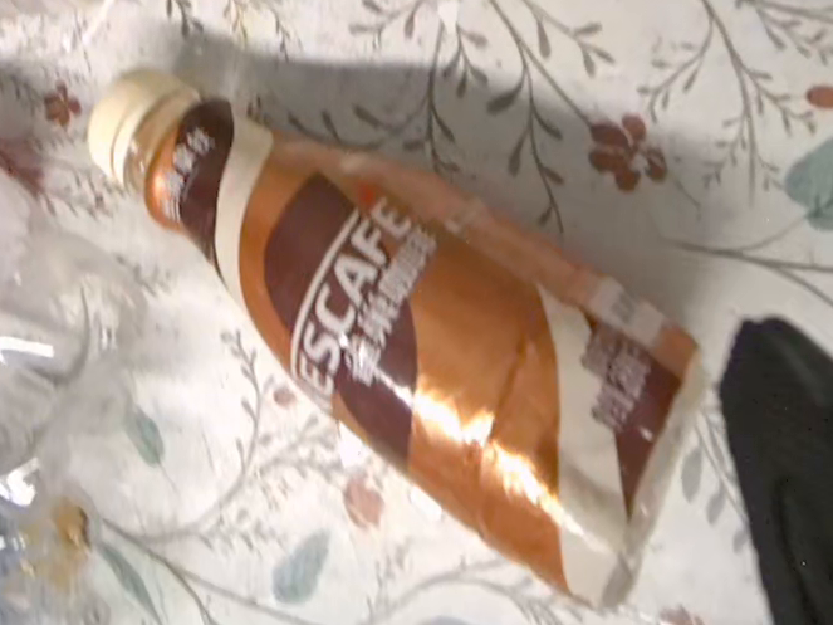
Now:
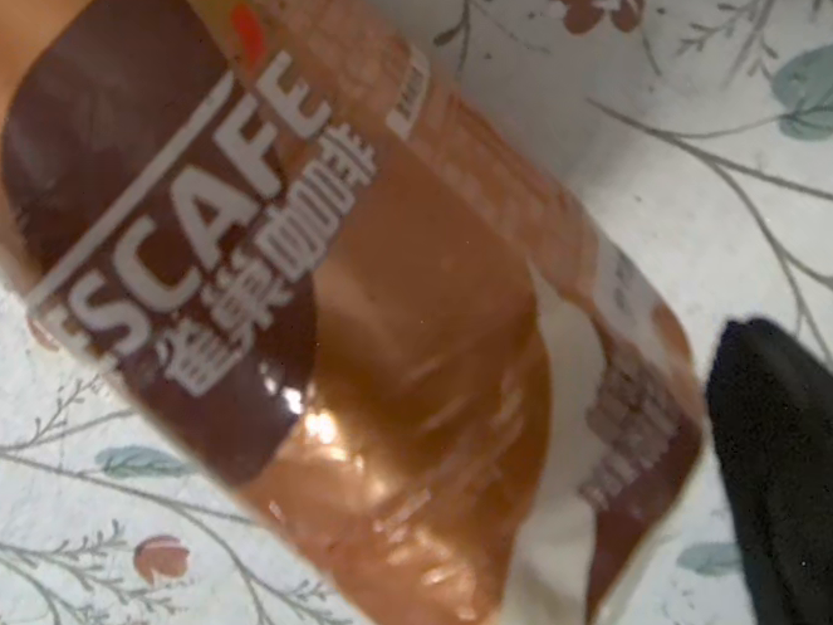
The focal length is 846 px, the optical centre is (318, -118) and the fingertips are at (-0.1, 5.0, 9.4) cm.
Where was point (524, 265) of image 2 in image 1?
[534, 287]
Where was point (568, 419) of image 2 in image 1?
[569, 363]
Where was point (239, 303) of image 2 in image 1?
[375, 321]
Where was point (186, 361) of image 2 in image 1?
[358, 363]
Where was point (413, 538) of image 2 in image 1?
[496, 453]
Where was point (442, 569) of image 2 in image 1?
[519, 473]
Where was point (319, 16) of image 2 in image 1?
[405, 183]
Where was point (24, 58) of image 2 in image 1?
[266, 232]
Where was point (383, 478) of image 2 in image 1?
[472, 416]
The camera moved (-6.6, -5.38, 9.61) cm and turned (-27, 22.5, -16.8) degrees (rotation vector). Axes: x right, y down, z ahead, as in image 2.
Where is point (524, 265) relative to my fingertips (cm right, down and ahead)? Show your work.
Match in image 1: (534, 287)
Lens distortion: small
Corrected for the turn = (534, 287) rotated by (27, -22.5, 16.8) degrees = (133, -146)
Disparity in y = -146 - 265 = -411 px
Pixels from centre = -146 - (-118) = -28 px
Depth = (focal length * move down - pixels from centre * move ahead) / disparity = (846 * (-5.38) - (-28) * 9.61) / (-411) = (-4551.48 - (-269.08)) / (-411) = -4282.4 / (-411) = 10.4 cm
Right of the camera ~ 2.5 cm
Down from the camera ~ 4.4 cm
Offset = (right, down, depth) - fingertips = (2.5, 4.4, 10.4) - (-0.1, 5.0, 9.4) = (2.6, -0.6, 1.0) cm
Between the fingers? maybe
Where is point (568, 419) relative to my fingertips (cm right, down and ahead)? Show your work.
Match in image 1: (569, 363)
Lens distortion: small
Corrected for the turn = (569, 363) rotated by (27, -22.5, 16.8) degrees = (144, -84)
Disparity in y = -84 - 419 = -503 px
Pixels from centre = -84 - (-118) = 34 px
Depth = (focal length * move down - pixels from centre * move ahead) / disparity = (846 * (-5.38) - 34 * 9.61) / (-503) = (-4551.48 - 326.74) / (-503) = -4878.22 / (-503) = 9.7 cm
Right of the camera ~ 2.9 cm
Down from the camera ~ 5.8 cm
Offset = (right, down, depth) - fingertips = (2.9, 5.8, 9.7) - (-0.1, 5.0, 9.4) = (3.0, 0.8, 0.3) cm
Between the fingers? maybe
